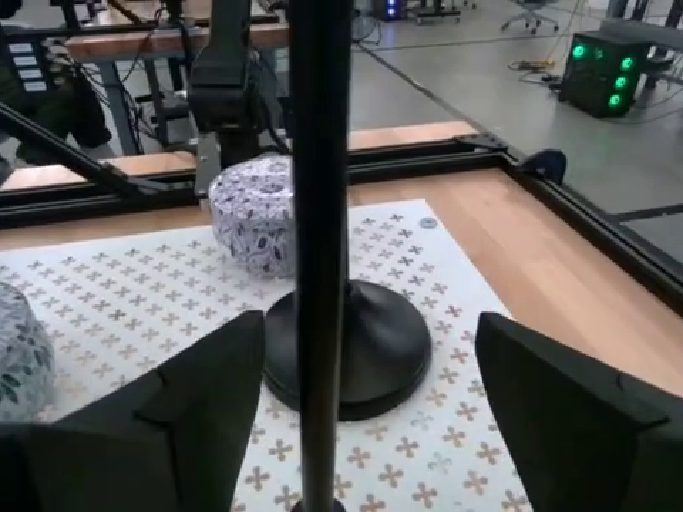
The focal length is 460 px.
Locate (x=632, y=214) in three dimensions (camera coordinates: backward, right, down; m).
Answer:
(-2.109, 1.322, -0.191)

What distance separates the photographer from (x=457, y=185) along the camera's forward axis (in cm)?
61.7

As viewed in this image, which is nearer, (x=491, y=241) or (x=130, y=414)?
(x=130, y=414)

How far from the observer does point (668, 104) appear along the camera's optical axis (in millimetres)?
3249

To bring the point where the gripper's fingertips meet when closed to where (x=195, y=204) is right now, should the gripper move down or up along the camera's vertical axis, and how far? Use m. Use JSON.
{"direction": "up", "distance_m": 0.084}

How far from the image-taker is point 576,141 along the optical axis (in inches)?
109.47

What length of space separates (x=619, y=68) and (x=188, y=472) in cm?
362.2

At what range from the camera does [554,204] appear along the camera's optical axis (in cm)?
56.1

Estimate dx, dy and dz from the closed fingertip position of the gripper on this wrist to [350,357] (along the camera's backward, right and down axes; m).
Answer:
(-0.050, -0.005, 0.017)

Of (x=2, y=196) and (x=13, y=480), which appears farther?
(x=2, y=196)

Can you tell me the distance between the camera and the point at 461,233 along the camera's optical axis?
52.3cm

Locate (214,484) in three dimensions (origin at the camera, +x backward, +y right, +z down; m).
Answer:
(-0.074, -0.021, 0.037)

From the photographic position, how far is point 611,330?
396mm

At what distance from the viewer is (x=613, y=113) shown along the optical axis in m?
3.13

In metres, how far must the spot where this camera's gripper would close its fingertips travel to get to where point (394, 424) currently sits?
0.06

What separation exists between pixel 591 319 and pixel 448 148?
0.35 meters

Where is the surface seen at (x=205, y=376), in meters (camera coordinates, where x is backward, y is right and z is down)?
(-0.072, -0.021, 0.019)

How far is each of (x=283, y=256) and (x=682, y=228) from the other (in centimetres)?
234.9

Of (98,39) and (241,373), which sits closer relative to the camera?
(241,373)

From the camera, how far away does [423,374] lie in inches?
6.58

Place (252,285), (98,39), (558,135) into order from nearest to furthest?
(252,285) → (98,39) → (558,135)

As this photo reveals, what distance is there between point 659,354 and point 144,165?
0.66 m

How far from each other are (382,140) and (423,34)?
16.240 feet

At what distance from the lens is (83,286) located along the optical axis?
0.706 feet

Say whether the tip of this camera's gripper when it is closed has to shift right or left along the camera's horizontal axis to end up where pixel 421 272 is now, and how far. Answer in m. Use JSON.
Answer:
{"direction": "right", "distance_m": 0.030}

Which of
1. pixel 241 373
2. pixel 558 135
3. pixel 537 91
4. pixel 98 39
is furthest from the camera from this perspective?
pixel 537 91
